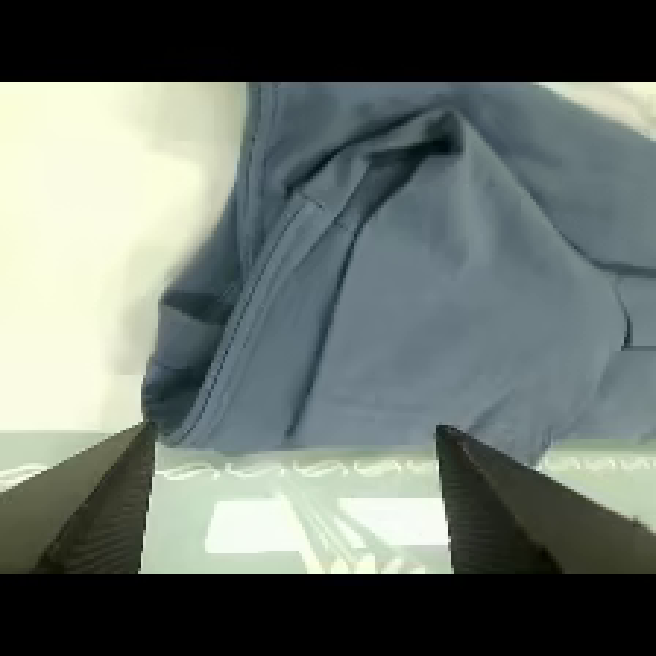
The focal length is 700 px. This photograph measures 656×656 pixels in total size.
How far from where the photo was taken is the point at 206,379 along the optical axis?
0.274 meters

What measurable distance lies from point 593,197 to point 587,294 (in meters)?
0.053

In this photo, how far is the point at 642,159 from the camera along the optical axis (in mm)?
334

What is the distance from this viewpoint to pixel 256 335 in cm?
27.6

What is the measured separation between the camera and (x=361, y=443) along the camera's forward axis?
1.072 ft

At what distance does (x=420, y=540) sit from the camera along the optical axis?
0.398m

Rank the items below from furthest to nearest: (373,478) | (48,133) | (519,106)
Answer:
(373,478)
(519,106)
(48,133)

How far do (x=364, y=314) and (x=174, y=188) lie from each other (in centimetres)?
9.2

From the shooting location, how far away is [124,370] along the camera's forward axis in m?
0.275

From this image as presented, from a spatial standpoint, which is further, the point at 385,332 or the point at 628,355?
the point at 628,355

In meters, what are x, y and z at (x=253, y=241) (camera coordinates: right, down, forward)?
(-0.019, -0.036, 0.262)

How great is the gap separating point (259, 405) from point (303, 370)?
0.93 inches

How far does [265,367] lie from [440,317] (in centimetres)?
8.2

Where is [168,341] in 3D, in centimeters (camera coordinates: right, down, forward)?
(-5.3, 0.1, 27.0)

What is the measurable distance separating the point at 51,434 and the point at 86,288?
61mm

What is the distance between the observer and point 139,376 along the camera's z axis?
0.914 ft

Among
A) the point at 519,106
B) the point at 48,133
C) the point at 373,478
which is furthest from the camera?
the point at 373,478

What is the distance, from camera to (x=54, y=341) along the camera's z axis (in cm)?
25.9

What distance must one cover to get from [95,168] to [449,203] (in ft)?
0.442

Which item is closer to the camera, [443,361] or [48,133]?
[48,133]

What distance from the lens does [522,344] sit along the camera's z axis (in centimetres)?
35.3

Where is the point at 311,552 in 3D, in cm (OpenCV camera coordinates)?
(0.3, 11.0, 36.4)

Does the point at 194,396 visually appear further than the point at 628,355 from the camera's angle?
No
